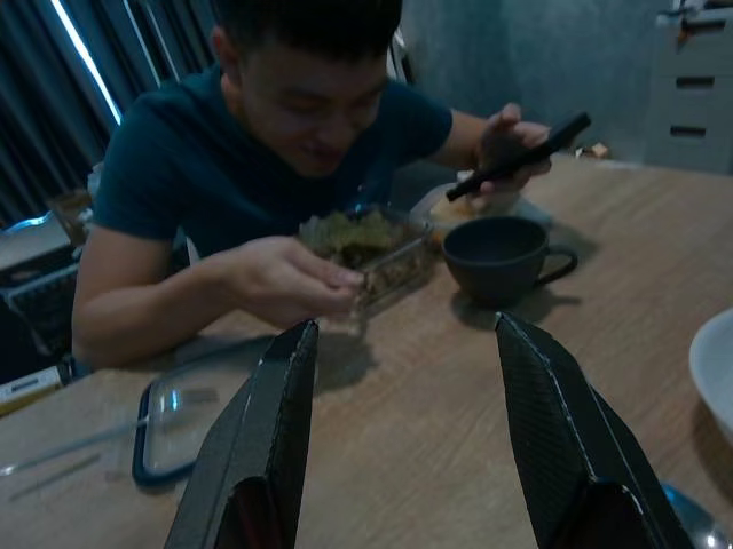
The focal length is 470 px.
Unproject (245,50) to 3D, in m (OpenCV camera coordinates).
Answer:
(-0.116, -0.206, 0.437)

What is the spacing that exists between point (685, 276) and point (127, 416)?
515 mm

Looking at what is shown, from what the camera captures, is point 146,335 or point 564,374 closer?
point 564,374

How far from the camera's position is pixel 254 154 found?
581 mm

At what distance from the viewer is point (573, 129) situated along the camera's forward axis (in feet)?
1.41

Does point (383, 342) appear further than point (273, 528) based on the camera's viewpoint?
Yes

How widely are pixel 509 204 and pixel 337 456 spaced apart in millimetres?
326

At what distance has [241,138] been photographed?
572mm

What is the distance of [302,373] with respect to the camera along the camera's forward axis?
0.09 metres

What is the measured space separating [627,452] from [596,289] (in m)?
0.40

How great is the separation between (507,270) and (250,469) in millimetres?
344

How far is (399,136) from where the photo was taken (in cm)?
68.7

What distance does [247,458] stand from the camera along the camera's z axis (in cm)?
6.8

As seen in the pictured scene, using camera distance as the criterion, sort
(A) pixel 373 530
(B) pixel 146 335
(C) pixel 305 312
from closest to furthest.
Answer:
1. (A) pixel 373 530
2. (C) pixel 305 312
3. (B) pixel 146 335

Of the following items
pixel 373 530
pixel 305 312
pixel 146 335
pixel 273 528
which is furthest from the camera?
pixel 146 335

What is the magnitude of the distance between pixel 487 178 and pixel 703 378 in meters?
0.27

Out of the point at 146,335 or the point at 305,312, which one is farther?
the point at 146,335

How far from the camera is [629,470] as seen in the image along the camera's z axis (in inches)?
2.64

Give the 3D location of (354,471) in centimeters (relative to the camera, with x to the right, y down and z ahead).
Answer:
(-1.1, 13.5, 31.5)

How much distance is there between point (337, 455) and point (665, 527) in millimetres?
292

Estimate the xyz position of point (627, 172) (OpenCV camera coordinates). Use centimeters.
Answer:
(34.1, -13.3, 62.3)

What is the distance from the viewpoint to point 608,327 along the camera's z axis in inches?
15.02

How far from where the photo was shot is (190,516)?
0.06 metres
